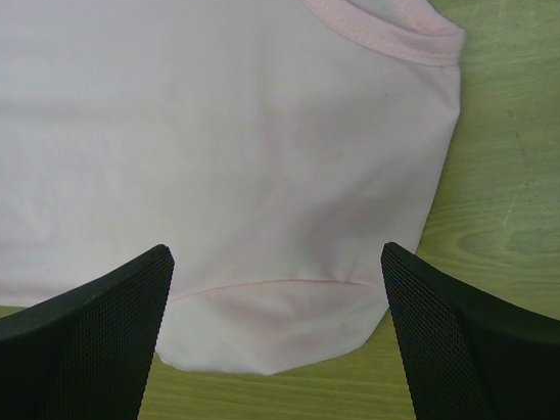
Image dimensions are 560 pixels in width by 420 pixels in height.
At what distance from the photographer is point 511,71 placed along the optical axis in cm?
18.1

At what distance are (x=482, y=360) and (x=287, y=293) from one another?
6.71 inches

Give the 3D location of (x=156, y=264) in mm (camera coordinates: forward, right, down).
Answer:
(136, -41, 18)

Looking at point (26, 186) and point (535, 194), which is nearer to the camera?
point (535, 194)

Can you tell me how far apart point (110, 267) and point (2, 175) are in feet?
0.359

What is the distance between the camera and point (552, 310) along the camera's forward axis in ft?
0.678

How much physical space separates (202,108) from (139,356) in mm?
154

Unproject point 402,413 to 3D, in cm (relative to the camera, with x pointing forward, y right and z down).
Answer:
(25.6, 7.8, 12.9)

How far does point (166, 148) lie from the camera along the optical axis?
25.2 centimetres

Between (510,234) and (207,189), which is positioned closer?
(510,234)

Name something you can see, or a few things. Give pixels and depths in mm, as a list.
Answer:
- collar (369, 24): 193 mm

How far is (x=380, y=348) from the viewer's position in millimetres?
247

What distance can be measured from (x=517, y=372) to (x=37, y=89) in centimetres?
30.8

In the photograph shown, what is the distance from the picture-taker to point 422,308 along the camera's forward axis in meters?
0.106

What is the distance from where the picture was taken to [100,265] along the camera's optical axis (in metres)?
0.300

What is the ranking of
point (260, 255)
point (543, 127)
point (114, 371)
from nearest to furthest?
point (114, 371), point (543, 127), point (260, 255)

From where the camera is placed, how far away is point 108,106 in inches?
10.07

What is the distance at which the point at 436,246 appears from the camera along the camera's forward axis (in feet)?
0.711
